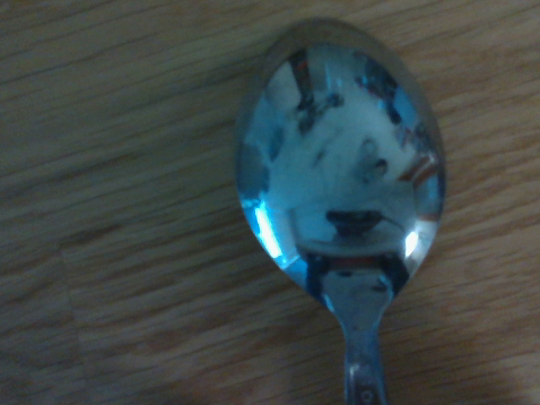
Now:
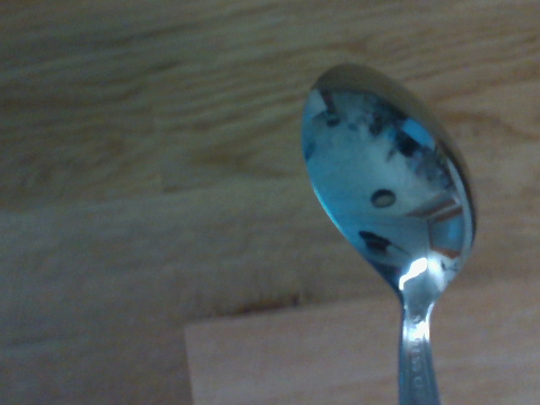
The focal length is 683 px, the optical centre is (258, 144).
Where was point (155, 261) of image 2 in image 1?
out of view
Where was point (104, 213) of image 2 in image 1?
out of view
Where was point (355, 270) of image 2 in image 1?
out of view
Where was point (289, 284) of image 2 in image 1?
out of view
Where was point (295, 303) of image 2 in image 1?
out of view
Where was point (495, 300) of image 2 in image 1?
out of view
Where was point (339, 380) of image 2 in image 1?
out of view
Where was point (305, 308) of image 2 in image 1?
out of view
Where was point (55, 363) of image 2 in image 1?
out of view
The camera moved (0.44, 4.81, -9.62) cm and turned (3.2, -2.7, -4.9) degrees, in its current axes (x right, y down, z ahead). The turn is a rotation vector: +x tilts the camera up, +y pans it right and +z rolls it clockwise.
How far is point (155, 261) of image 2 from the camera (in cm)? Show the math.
In image 1: out of view, so can't triangulate
Estimated depth: about 23.0 cm
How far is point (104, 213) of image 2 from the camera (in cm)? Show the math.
In image 1: out of view, so can't triangulate
Estimated depth: about 23.2 cm
